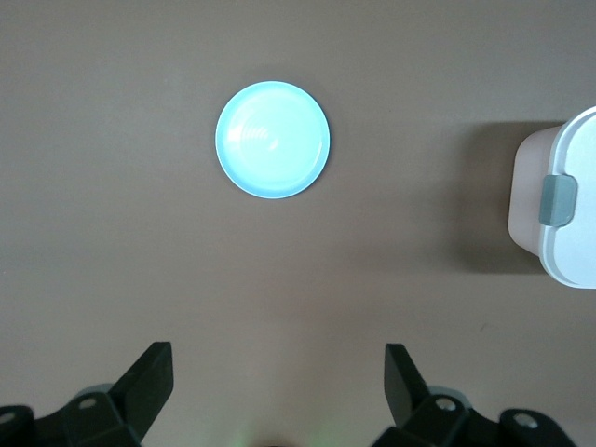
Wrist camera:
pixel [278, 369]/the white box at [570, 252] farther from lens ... pixel [278, 369]
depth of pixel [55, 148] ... 61.0 cm
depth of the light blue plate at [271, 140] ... 59.3 cm
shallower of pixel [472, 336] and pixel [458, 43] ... pixel [458, 43]
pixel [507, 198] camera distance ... 61.0 cm
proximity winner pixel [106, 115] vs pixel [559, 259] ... pixel [559, 259]
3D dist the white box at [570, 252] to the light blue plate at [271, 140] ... 45.5 cm
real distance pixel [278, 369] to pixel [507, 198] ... 51.0 cm
